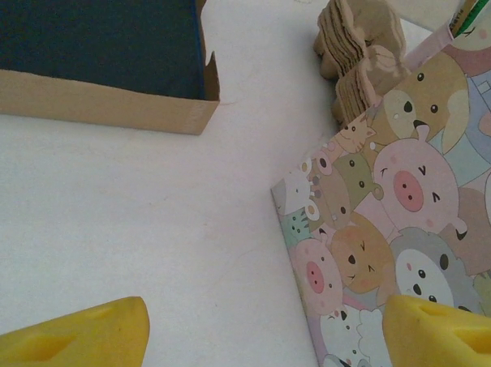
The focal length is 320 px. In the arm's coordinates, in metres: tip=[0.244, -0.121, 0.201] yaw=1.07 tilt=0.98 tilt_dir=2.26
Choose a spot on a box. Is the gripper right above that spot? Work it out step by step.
Box: at (38, 92)
Going straight down, the gripper lands at: (149, 329)
Offset right in the image ≈ -0.108 m
Offset up in the image ≈ 0.158 m
Image right, in the arm's axes = (cos(yaw), sin(yaw)) = (cos(1.07), sin(1.07)) = (0.480, 0.877)
Image up, in the arm's axes = (-sin(yaw), cos(yaw)) = (-0.877, 0.480)
Move = offset right · image right + offset up · image up = -0.108 · (0.480, 0.877) + 0.158 · (-0.877, 0.480) = (-0.190, -0.019) m
New position = tip + move = (0.244, -0.121) + (-0.190, -0.019) = (0.054, -0.140) m
Length of the move = √((-0.190)² + (-0.019)²) = 0.191 m
Lined up (within 0.02 m)? 0.191 ≥ 0.02, so no
